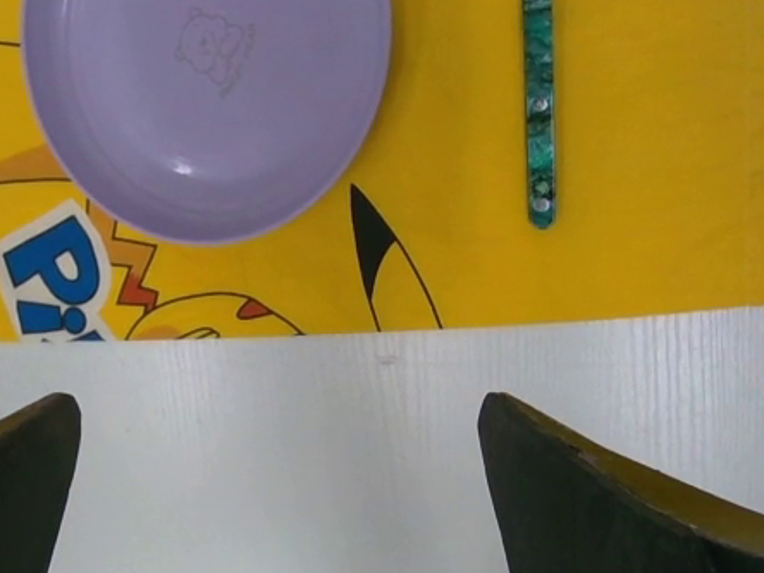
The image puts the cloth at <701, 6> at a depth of 28.3 centimeters.
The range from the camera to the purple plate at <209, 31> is 34.8 centimeters.
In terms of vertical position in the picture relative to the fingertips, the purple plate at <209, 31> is further up.
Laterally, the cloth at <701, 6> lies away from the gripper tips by 17.7 centimeters to the right.
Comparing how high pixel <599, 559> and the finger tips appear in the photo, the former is lower.
